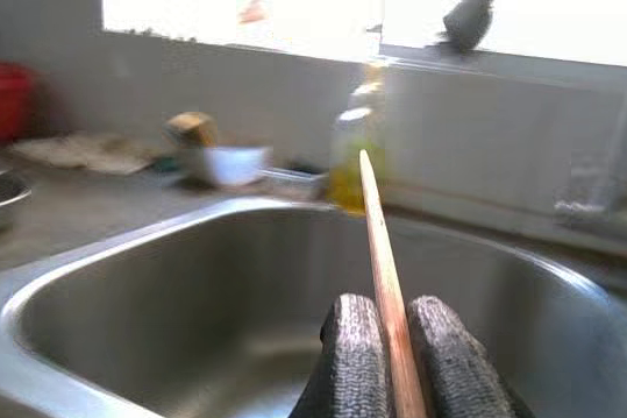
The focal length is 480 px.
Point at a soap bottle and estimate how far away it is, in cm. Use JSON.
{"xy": [360, 127], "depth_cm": 58.8}
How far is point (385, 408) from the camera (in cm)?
6.5
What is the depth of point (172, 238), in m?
0.47
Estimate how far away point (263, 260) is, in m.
0.60
